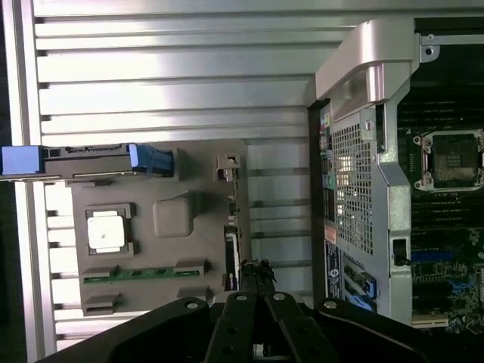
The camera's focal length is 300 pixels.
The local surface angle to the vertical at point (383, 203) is 1°.
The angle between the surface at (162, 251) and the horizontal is 2°.
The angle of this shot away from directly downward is 2°.
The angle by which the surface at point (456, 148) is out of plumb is 90°.
